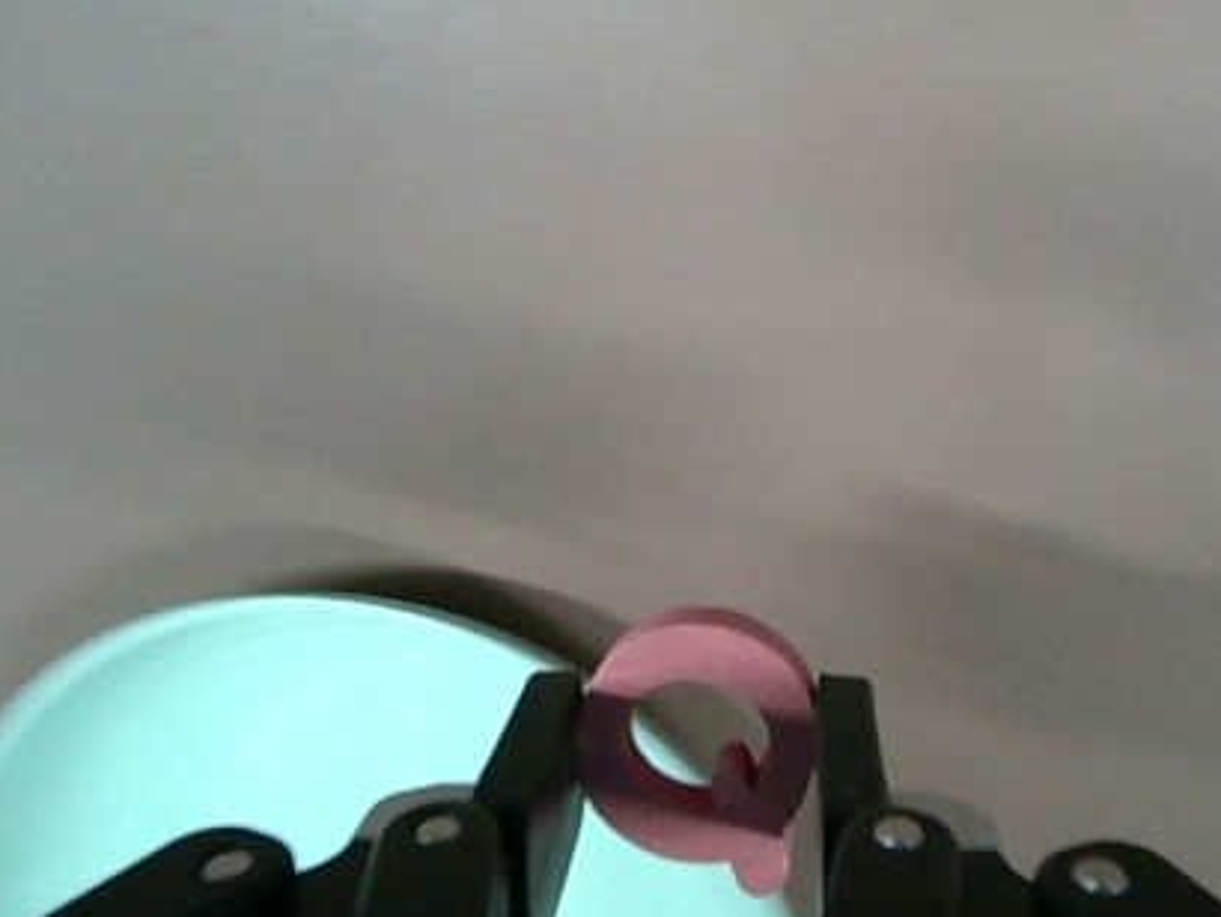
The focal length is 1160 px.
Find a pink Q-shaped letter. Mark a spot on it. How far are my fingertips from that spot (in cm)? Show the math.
Where the fingertips would meet: at (696, 776), depth ≈ 16.4 cm
Pink Q-shaped letter: at (737, 820), depth ≈ 14.9 cm
Ahead = object depth - fingertip depth = 14.9 - 16.4 = -1.5 cm
Right of the fingertips ≈ 0.6 cm
Down from the fingertips ≈ 0.0 cm
Distance = sqrt(ahead^2 + right^2 + down^2) = sqrt((-1.5)^2 + 0.6^2 + 0.0^2) = 1.6 cm
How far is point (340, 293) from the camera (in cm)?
24.6
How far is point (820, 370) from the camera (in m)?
0.236
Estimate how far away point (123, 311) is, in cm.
25.3
